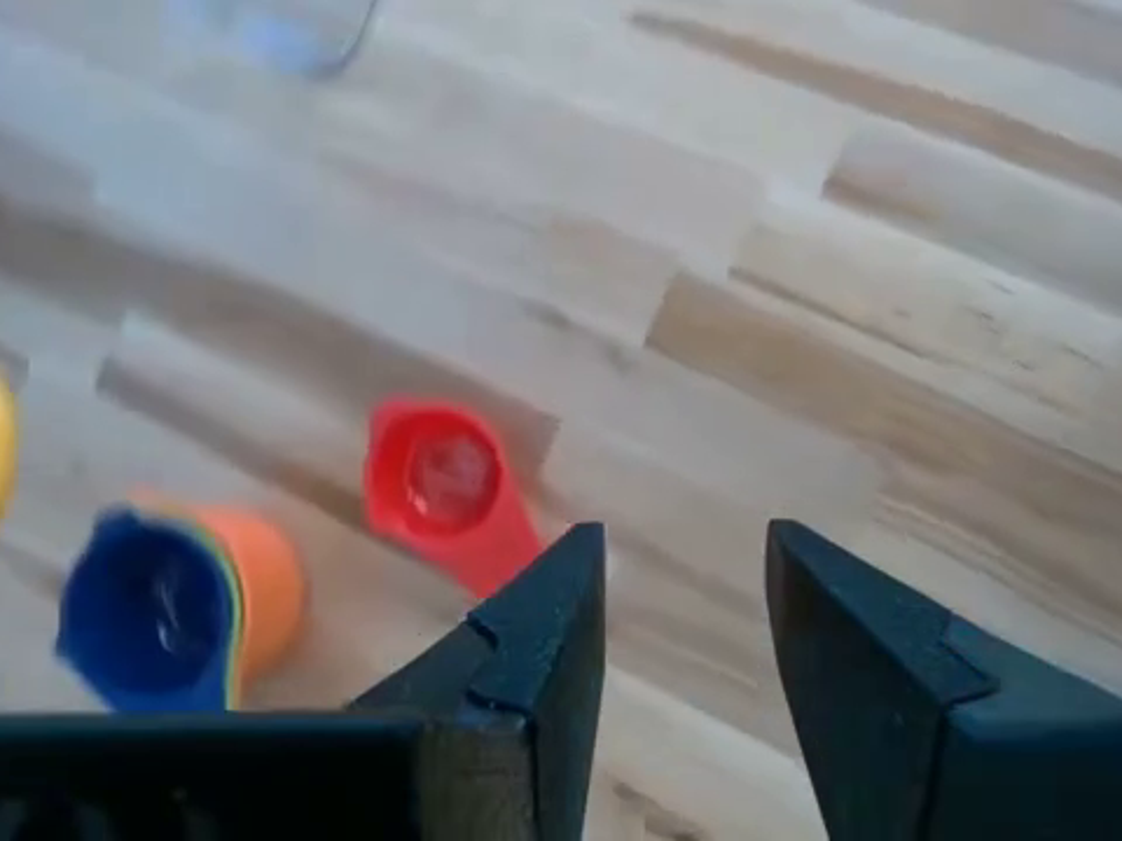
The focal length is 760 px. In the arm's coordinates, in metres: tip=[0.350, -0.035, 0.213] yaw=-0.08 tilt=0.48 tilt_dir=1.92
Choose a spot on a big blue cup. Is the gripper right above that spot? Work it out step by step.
Big blue cup: at (148, 615)
Going straight down, the gripper lands at: (760, 505)
Offset right in the picture ≈ -0.267 m
Offset up in the picture ≈ -0.049 m
Picture right, in the arm's axes = (cos(yaw), sin(yaw)) = (cos(-0.08), sin(-0.08)) = (0.997, -0.080)
Picture up, in the arm's axes = (-sin(yaw), cos(yaw)) = (0.080, 0.997)
Move = offset right × picture right + offset up × picture up = -0.267 × (0.997, -0.080) + (-0.049) × (0.080, 0.997) = (-0.270, -0.027) m
Target = tip + move = (0.350, -0.035) + (-0.270, -0.027) = (0.080, -0.062) m
Distance to move = √((-0.270)² + (-0.027)²) = 0.271 m
Lined up (within 0.02 m)? 0.271 ≥ 0.02, so no
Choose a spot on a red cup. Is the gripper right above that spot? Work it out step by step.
Red cup: at (445, 503)
Going straight down, the gripper lands at: (760, 505)
Offset right in the picture ≈ -0.140 m
Offset up in the picture ≈ 0.001 m
Picture right, in the arm's axes = (cos(yaw), sin(yaw)) = (cos(-0.08), sin(-0.08)) = (0.997, -0.080)
Picture up, in the arm's axes = (-sin(yaw), cos(yaw)) = (0.080, 0.997)
Move = offset right × picture right + offset up × picture up = -0.140 × (0.997, -0.080) + 0.001 × (0.080, 0.997) = (-0.140, 0.012) m
Target = tip + move = (0.350, -0.035) + (-0.140, 0.012) = (0.210, -0.023) m
Distance to move = √((-0.140)² + 0.012²) = 0.141 m
Lined up (within 0.02 m)? 0.141 ≥ 0.02, so no
